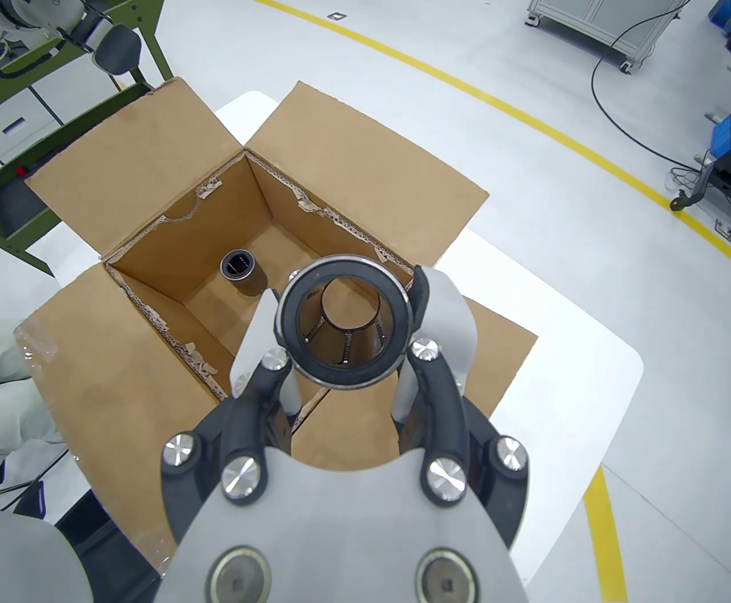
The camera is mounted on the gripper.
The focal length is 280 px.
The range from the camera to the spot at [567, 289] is 110.1 centimeters.
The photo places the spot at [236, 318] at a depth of 44.0 centimeters.
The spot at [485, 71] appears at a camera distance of 164.1 centimeters.
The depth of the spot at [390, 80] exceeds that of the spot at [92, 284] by 130.1 centimeters.
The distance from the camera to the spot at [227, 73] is 162.5 centimeters.
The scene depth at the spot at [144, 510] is 21.2 centimeters.
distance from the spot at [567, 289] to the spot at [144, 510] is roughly 140.6 centimeters
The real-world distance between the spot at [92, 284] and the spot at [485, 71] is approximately 223.4 centimeters.
